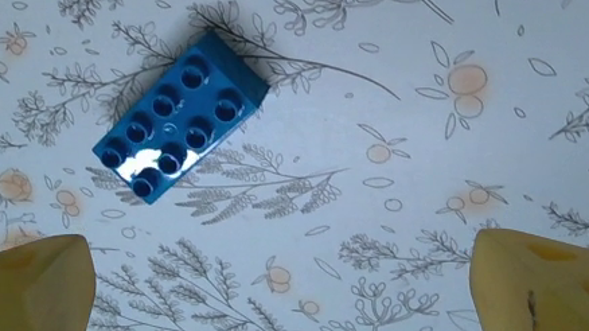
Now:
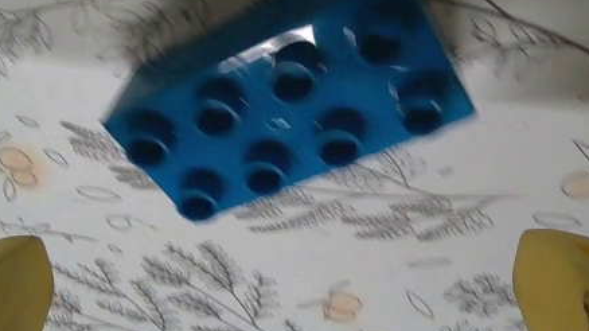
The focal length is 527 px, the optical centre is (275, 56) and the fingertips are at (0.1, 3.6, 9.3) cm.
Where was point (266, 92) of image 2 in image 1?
[154, 113]
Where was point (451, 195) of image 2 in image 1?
[308, 176]
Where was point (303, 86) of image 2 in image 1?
[169, 107]
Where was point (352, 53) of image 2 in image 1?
[182, 85]
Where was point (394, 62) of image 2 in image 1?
[202, 86]
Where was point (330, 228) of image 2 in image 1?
[247, 213]
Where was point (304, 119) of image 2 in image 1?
[179, 125]
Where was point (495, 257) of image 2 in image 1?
[355, 218]
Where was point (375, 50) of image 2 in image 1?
[194, 82]
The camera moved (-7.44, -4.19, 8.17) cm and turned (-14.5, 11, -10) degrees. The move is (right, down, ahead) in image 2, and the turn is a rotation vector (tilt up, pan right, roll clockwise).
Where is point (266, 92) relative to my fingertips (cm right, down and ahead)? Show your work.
Same point in image 1: (154, 113)
Lens distortion: small
Corrected for the turn = (154, 113) rotated by (14.5, -11, 10) degrees = (42, -55)
Parallax in x = 42 - 266 = -224 px
Pixels from centre = 42 - 275 = -233 px
Depth = (focal length * move right - pixels from centre * move ahead) / parallax = (527 * (-7.44) - (-233) * 8.17) / (-224) = (-3920.88 - (-1903.61)) / (-224) = -2017.27 / (-224) = 9.0 cm
Right of the camera = (x - centre x) * depth / focal length = (266 - 275) * 9.0 / 527 = -0.2 cm
Down from the camera = (y - centre y) * depth / focal length = (92 - 56) * 9.0 / 527 = 0.6 cm
Offset = (right, down, depth) - fingertips = (-0.2, 0.6, 9.0) - (0.1, 3.6, 9.3) = (-0.3, -3.0, -0.3) cm
Between the fingers? no
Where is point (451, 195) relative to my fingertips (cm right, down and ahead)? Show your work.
Same point in image 1: (308, 176)
Lens distortion: small
Corrected for the turn = (308, 176) rotated by (14.5, -11, 10) degrees = (197, 36)
Parallax in x = 197 - 451 = -254 px
Pixels from centre = 197 - 275 = -78 px
Depth = (focal length * move right - pixels from centre * move ahead) / parallax = (527 * (-7.44) - (-78) * 8.17) / (-254) = (-3920.88 - (-637.26)) / (-254) = -3283.62 / (-254) = 12.9 cm
Right of the camera = (x - centre x) * depth / focal length = (451 - 275) * 12.9 / 527 = 4.3 cm
Down from the camera = (y - centre y) * depth / focal length = (195 - 56) * 12.9 / 527 = 3.4 cm
Offset = (right, down, depth) - fingertips = (4.3, 3.4, 12.9) - (0.1, 3.6, 9.3) = (4.2, -0.2, 3.6) cm
Between the fingers? no
